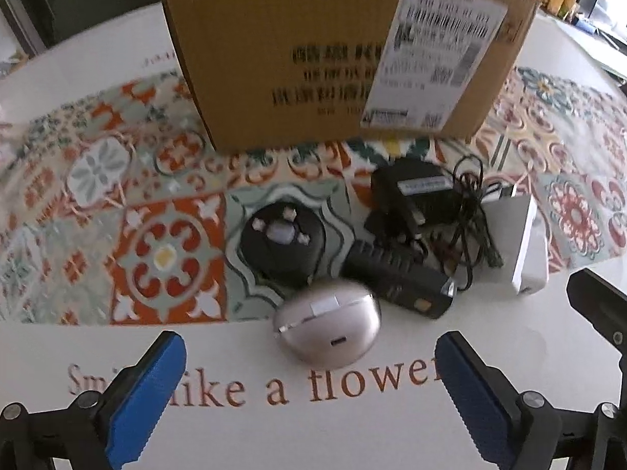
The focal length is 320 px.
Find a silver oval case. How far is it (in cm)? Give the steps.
Position in the image: (327, 327)
Edges: (290, 351), (373, 296)
Size in pixels = √((373 - 290)² + (351 - 296)²) = 100 px
Physical size ≈ 5.6 cm
Distance = focal length · physical size / size in pixels = 320 · 5.6 / 100 = 17.9 cm
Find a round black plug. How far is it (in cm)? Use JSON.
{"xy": [282, 243], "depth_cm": 18.9}
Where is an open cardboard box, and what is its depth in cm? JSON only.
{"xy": [340, 52], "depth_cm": 16.5}
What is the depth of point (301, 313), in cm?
17.0
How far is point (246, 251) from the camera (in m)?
0.192
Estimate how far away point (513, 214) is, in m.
0.183
